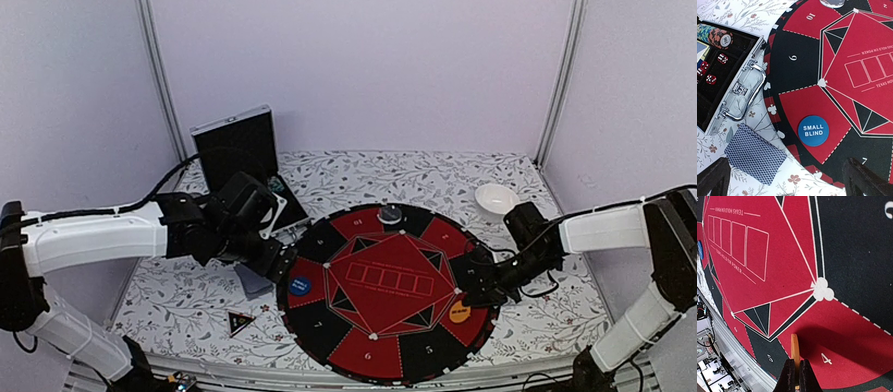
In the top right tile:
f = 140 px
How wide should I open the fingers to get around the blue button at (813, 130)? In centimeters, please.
4.9cm wide.
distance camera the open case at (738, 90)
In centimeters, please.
22.3cm, roughly.
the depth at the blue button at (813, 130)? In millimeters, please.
The depth is 210mm.
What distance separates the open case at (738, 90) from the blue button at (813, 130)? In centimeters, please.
Estimated: 13.9cm.
